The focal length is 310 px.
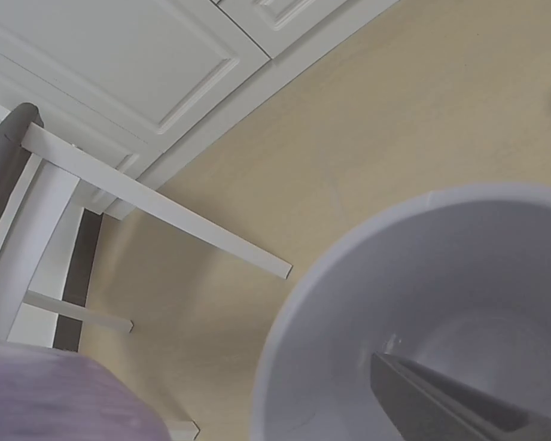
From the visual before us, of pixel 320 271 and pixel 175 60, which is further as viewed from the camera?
pixel 175 60

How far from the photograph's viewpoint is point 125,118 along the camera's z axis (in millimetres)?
716

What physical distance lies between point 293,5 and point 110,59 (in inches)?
16.64

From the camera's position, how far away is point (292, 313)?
19.0cm

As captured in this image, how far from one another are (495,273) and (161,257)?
0.745 metres

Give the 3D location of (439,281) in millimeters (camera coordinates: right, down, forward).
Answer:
(126, 46, 226)

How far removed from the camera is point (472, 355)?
29.6 cm

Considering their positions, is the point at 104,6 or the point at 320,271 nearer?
the point at 320,271

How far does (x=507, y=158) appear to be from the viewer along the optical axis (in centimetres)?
35.6

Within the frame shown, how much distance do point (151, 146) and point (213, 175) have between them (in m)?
0.208

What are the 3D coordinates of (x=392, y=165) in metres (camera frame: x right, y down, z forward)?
(0.182, -0.083, 0.469)

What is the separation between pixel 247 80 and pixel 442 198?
664 mm

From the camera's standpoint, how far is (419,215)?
168mm

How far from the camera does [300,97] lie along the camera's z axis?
69.1 cm

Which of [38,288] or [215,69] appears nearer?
[215,69]

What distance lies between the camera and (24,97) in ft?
1.932

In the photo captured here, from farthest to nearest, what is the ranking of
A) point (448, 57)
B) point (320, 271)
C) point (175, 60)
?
point (175, 60)
point (448, 57)
point (320, 271)

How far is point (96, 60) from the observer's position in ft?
1.879

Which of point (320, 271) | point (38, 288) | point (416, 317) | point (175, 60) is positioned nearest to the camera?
point (320, 271)

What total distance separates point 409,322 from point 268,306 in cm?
27.5

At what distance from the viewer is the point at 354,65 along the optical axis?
613 millimetres

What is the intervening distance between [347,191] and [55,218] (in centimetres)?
41.8

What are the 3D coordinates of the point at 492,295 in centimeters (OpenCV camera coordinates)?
(19.2, 6.6, 24.6)
